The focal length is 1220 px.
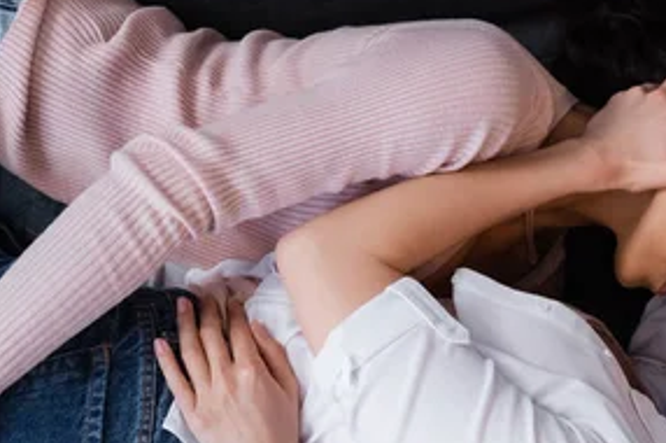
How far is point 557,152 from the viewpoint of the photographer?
45.3 inches

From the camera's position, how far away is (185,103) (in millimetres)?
1199

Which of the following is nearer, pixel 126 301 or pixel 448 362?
pixel 448 362

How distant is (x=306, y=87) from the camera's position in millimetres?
1167

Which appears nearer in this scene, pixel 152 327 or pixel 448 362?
pixel 448 362

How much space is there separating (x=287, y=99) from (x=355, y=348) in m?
0.23

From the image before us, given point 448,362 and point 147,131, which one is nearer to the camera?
point 448,362

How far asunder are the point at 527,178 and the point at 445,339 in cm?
20

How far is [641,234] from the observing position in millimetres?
1197

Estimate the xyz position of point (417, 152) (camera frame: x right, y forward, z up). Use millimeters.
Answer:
(75, 1087, 60)

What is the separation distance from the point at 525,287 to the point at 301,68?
0.34 meters

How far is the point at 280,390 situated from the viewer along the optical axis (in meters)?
1.13

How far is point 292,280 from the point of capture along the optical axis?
3.59 ft

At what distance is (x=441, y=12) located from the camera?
55.1 inches

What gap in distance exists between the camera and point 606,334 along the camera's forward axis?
117 centimetres

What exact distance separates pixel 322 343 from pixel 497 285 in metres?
0.17

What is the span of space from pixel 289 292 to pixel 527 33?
516mm

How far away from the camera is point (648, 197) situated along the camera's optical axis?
3.92 feet

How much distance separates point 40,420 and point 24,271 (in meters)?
0.16

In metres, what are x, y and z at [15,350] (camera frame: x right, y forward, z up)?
(-0.28, 1.07, -0.11)

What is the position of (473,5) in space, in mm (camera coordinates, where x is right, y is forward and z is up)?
(160, 1402, 243)
